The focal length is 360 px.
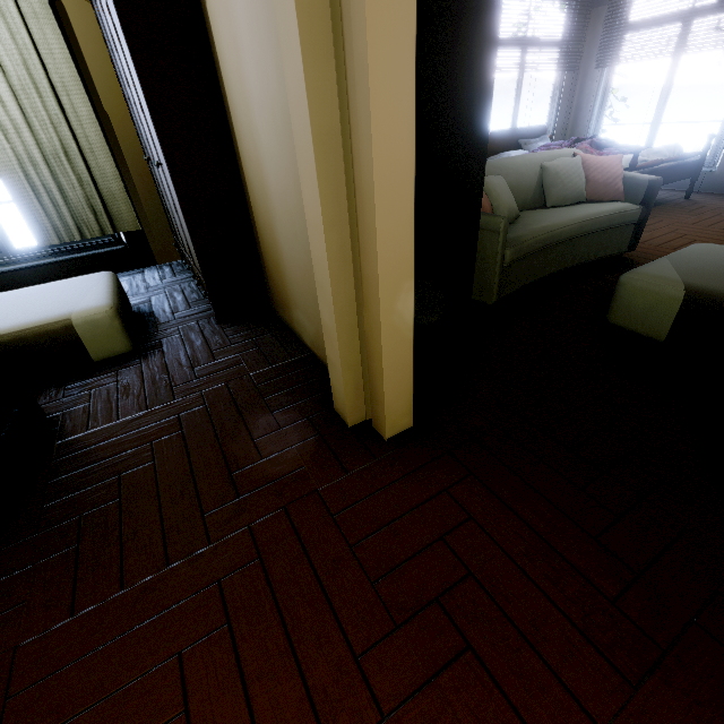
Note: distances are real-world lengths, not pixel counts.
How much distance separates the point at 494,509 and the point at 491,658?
0.47 metres

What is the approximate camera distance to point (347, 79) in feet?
3.33

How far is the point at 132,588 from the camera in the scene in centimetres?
121

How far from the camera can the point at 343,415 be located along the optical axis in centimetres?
178

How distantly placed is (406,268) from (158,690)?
56.7 inches

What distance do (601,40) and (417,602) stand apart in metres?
8.26

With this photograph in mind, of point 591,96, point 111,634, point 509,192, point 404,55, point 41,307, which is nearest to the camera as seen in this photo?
point 404,55

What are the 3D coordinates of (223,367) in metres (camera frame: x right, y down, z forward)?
(-0.88, 0.03, 2.30)

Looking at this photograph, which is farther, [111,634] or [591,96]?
[591,96]

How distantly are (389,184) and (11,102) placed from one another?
3.91m

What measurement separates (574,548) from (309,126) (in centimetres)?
159

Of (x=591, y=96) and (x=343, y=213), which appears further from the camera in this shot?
(x=591, y=96)

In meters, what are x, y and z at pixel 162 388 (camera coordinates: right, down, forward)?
(-1.19, 0.16, 2.15)

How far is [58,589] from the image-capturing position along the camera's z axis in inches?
48.0

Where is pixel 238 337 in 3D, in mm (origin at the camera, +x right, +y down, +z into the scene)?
(-893, -175, 2609)

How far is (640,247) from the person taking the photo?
11.7 ft

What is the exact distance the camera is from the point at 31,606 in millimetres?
1182

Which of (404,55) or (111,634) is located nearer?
(404,55)

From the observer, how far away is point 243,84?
1826 mm

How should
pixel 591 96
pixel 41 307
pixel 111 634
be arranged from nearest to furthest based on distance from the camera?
1. pixel 111 634
2. pixel 41 307
3. pixel 591 96

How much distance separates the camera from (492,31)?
1126 millimetres

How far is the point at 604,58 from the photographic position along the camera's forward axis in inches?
222

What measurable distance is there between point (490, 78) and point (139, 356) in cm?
250
